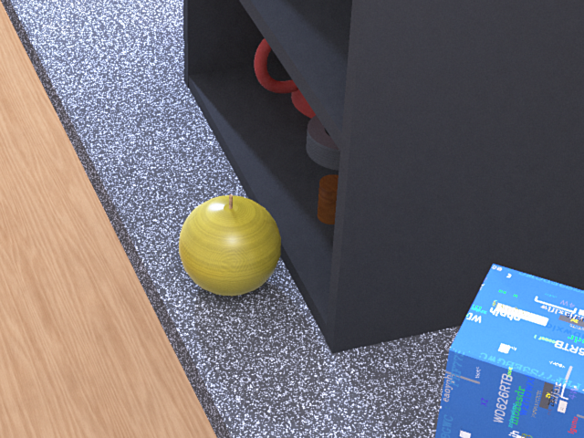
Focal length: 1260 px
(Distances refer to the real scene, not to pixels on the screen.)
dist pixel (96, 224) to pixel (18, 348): 34.5 cm
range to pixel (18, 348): 205.7 cm
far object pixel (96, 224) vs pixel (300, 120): pixel (96, 224)
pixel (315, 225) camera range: 91.0 cm
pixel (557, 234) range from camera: 82.9 cm
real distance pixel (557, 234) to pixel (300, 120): 27.0 cm
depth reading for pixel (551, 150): 78.1 cm
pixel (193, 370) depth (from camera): 81.8 cm
